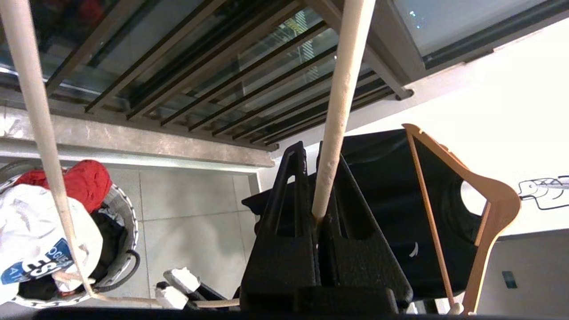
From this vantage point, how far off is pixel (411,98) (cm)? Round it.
About 128 cm.
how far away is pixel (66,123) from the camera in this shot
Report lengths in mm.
About 915 mm.
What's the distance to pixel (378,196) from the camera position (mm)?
About 827 mm.
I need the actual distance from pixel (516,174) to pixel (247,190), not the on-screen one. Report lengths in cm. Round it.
About 141 cm.
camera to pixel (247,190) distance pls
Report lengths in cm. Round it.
About 192 cm.
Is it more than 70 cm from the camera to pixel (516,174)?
Yes.
